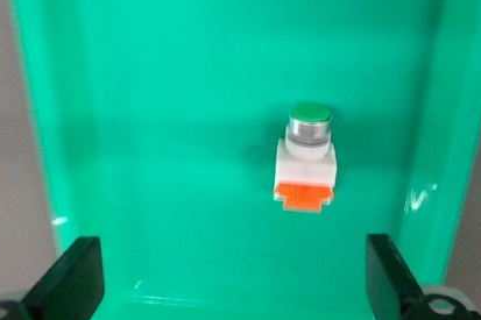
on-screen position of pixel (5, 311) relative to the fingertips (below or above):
below
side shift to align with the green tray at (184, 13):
left: 3.7 centimetres
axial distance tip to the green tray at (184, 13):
11.3 centimetres
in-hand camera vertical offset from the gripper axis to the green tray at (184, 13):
up: 10.1 centimetres
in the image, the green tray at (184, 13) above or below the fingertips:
above
